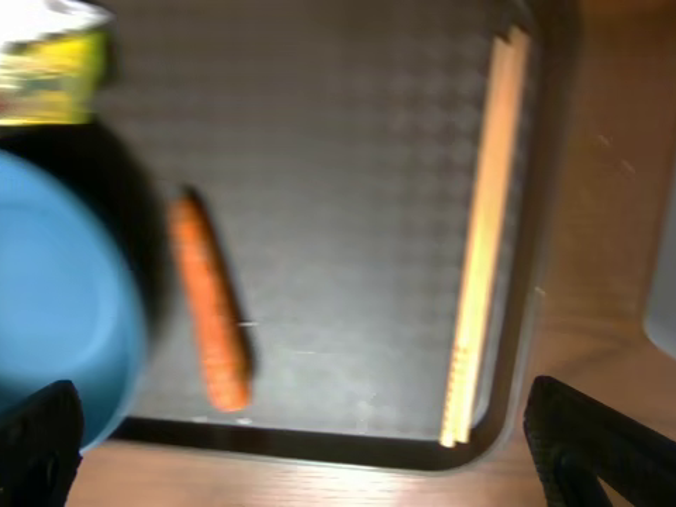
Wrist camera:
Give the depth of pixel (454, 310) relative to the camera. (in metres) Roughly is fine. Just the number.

0.28

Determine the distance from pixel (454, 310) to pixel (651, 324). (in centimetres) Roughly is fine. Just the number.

11

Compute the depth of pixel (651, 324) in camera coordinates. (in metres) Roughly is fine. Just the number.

0.28

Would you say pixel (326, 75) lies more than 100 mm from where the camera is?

yes

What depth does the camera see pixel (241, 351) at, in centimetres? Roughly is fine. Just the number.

28

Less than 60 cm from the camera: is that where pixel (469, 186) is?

yes

